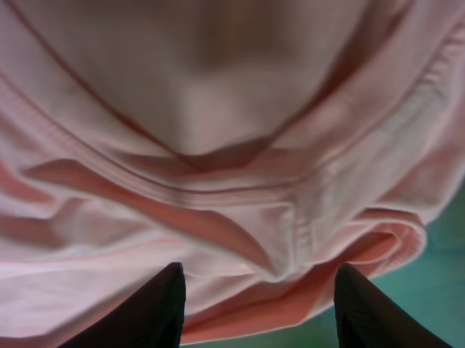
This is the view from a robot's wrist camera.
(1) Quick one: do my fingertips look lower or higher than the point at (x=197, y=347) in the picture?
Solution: Higher
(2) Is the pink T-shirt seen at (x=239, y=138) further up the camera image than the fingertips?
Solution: Yes
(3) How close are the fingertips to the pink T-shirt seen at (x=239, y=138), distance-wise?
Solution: About 0.048 m
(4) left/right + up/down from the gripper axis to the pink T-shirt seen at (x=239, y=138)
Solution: Left 0.007 m, up 0.038 m
